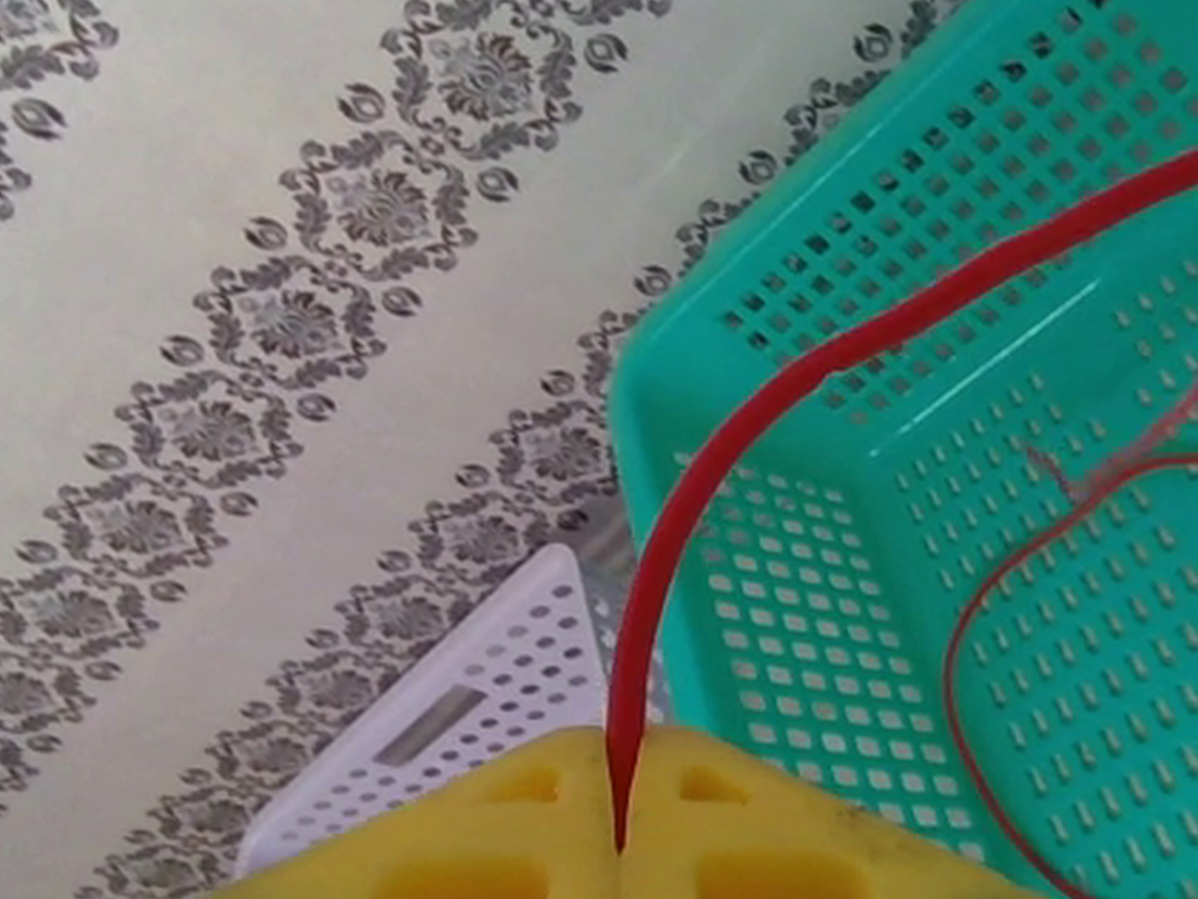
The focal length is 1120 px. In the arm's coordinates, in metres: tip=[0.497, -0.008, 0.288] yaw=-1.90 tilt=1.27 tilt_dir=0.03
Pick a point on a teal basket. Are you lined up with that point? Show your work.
Teal basket: at (906, 524)
Where the gripper would land if lowered vertically: right of the picture
Error right in the picture: about -0.129 m
Error up in the picture: about 0.180 m
Picture right, in the arm's axes = (cos(yaw), sin(yaw)) = (cos(-1.90), sin(-1.90)) = (-0.323, -0.946)
Picture up, in the arm's axes = (-sin(yaw), cos(yaw)) = (0.946, -0.323)
Move = error right * picture right + error up * picture up = -0.129 * (-0.323, -0.946) + 0.180 * (0.946, -0.323) = (0.212, 0.064) m
New position = tip + move = (0.497, -0.008) + (0.212, 0.064) = (0.709, 0.056) m
Length of the move = sqrt(0.212^2 + 0.064^2) = 0.221 m
Lined up (within 0.02 m)? 0.221 >= 0.02, so no
